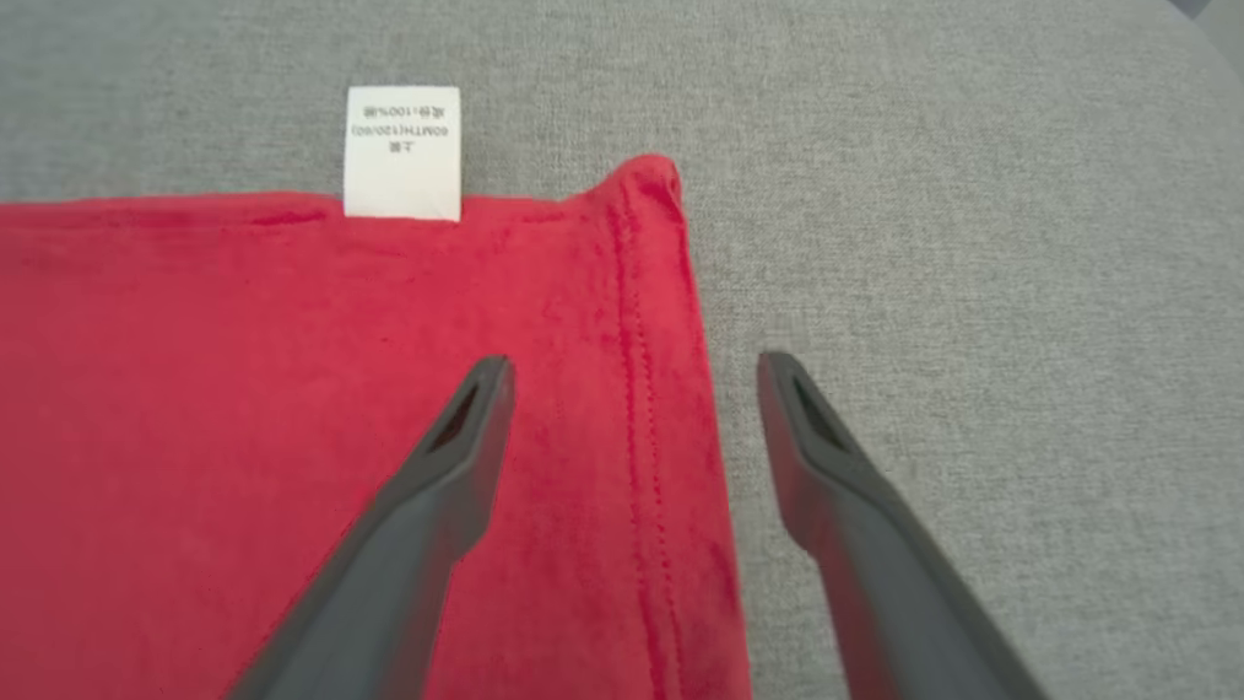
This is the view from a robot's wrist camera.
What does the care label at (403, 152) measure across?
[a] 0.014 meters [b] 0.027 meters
b
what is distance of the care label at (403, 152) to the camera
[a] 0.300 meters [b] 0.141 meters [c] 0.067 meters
b
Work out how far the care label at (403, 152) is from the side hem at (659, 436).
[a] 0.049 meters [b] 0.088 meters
b
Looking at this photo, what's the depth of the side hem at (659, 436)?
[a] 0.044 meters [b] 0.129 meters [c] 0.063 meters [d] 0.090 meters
b
